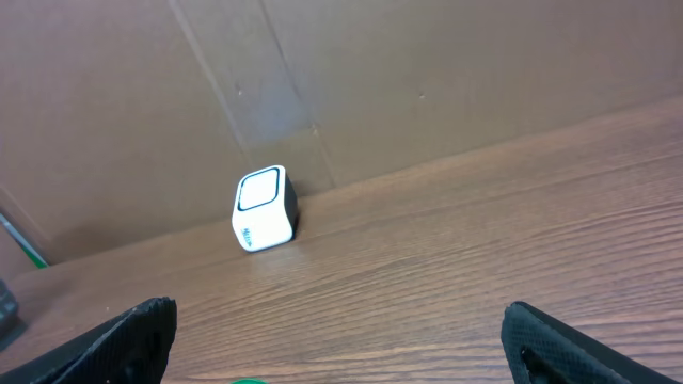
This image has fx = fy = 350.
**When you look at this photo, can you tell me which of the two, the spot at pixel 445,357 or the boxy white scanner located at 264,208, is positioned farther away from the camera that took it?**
That would be the boxy white scanner located at 264,208.

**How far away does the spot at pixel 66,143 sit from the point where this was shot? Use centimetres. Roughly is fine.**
Roughly 72 centimeters from the viewpoint.

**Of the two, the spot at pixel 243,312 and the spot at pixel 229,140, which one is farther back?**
The spot at pixel 229,140, it's more distant.

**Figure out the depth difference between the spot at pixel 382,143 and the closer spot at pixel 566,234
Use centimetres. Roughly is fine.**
Depth difference is 26 centimeters.

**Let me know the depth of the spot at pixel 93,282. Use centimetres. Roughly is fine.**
The camera is 68 centimeters from the spot at pixel 93,282.

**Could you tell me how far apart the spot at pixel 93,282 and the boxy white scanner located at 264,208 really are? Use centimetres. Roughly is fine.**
That's roughly 43 centimeters.

